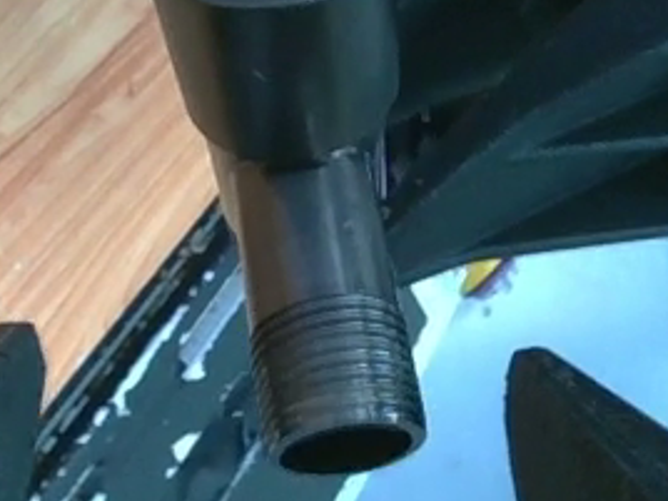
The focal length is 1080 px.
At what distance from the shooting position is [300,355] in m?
0.123

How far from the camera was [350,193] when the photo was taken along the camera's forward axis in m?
0.134

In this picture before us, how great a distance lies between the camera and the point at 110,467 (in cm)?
35.1

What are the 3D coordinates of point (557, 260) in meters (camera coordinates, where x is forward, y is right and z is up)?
(0.649, 0.131, -0.006)

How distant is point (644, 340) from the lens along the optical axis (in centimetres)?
76.3

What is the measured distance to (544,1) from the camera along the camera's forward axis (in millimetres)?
182

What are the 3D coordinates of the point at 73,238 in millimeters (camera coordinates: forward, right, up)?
(342, -84, 4)

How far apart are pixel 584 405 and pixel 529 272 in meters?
0.508

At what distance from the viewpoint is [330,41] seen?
0.117 meters

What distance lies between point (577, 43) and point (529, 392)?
51 millimetres

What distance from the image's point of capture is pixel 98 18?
1.172 ft

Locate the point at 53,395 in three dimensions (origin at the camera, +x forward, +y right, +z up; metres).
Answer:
(0.332, -0.088, -0.045)

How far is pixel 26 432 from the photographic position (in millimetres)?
134

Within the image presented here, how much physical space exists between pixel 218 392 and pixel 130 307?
53 millimetres

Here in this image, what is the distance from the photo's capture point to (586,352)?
67.8 centimetres
